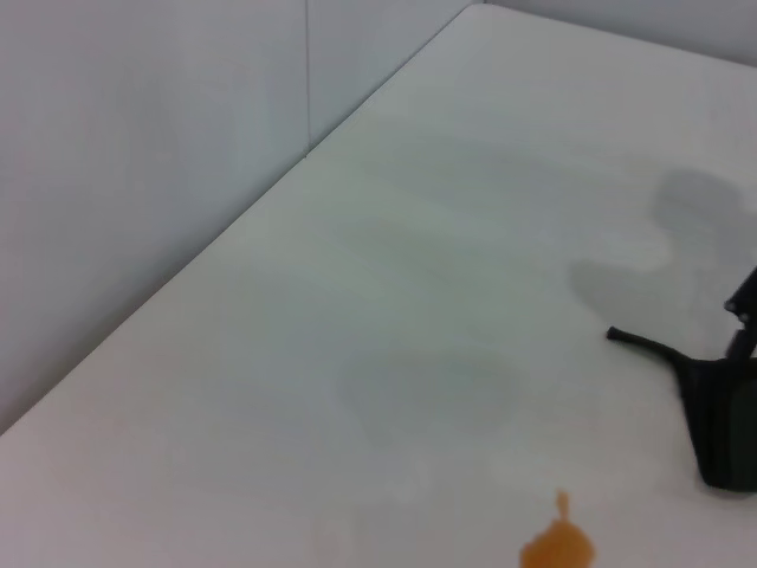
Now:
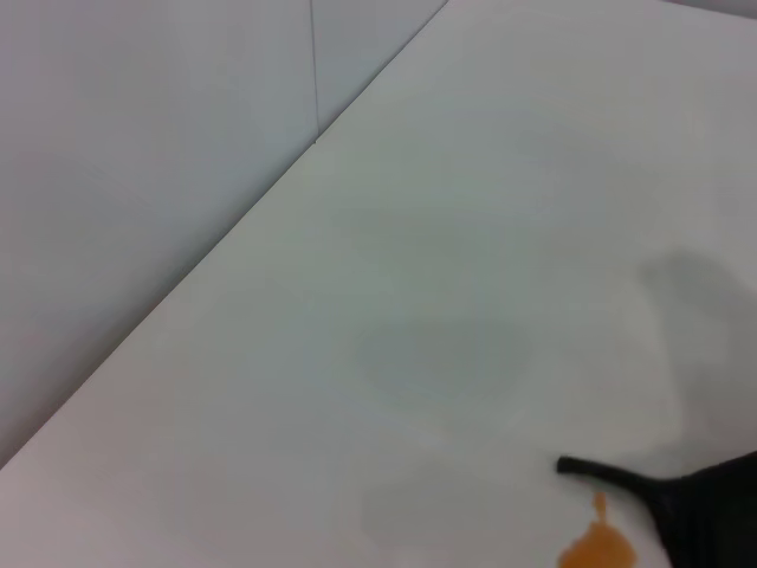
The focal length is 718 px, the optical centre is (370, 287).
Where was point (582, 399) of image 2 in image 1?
[550, 404]
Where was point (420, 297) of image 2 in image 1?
[400, 303]
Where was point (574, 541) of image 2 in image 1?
[535, 534]
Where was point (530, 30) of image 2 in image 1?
[518, 62]
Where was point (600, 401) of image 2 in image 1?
[566, 407]
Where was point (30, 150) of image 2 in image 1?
[35, 140]
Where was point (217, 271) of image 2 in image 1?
[206, 271]
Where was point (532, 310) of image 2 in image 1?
[507, 320]
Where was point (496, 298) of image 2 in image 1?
[472, 308]
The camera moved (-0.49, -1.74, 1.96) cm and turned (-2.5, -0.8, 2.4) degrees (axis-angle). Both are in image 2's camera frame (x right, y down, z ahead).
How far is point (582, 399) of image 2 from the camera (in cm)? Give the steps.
In image 1: (550, 404)
Lens distortion: small
Without the rotation = (550, 404) rotated by (2.5, 0.8, -2.4) degrees = (564, 365)
Shift in y = 365 - 399 = -34 px
Pixels from centre = 365 - 287 = 78 px
Depth = (focal length * move down - pixels from centre * move ahead) / shift = (718 * (-1.74) - 78 * 1.96) / (-34) = (-1249.32 - 152.88) / (-34) = -1402.2 / (-34) = 41.2 cm
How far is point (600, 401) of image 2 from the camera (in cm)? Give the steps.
In image 1: (566, 407)
Lens distortion: small
Without the rotation = (566, 407) rotated by (2.5, 0.8, -2.4) degrees = (580, 367)
Shift in y = 367 - 401 = -34 px
Pixels from centre = 367 - 287 = 80 px
Depth = (focal length * move down - pixels from centre * move ahead) / shift = (718 * (-1.74) - 80 * 1.96) / (-34) = (-1249.32 - 156.8) / (-34) = -1406.12 / (-34) = 41.4 cm
